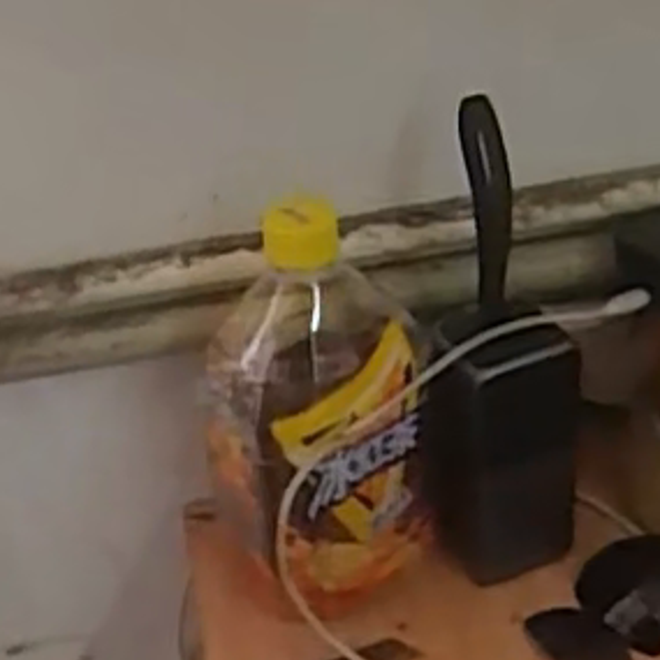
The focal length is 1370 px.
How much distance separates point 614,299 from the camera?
63.8 centimetres

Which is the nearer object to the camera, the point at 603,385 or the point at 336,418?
the point at 336,418

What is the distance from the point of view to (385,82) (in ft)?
2.353

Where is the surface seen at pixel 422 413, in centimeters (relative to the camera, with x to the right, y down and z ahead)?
(4.1, 3.7, 60.6)

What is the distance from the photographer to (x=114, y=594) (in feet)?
2.578

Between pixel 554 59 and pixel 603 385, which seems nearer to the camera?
pixel 554 59

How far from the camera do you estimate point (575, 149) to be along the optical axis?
30.36 inches

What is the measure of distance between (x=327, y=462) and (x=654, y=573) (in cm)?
18.4

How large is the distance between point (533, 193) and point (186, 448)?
0.736 feet

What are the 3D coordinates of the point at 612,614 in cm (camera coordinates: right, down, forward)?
(13.5, 13.6, 64.8)

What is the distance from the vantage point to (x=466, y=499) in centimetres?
66.0

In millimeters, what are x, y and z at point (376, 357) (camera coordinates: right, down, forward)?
(20, 12, 579)

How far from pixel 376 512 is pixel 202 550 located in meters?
0.126

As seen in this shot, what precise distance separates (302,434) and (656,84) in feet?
0.926

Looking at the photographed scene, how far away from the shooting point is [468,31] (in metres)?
0.650

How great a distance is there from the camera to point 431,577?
661mm

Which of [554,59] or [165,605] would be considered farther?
[165,605]

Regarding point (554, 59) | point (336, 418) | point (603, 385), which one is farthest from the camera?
point (603, 385)

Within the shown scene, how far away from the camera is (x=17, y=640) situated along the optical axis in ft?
2.559

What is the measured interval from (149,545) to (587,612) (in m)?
0.256

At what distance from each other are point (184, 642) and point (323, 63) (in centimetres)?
35.2

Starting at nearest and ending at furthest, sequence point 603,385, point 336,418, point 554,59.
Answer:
1. point 336,418
2. point 554,59
3. point 603,385

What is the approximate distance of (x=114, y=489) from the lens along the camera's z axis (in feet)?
2.378
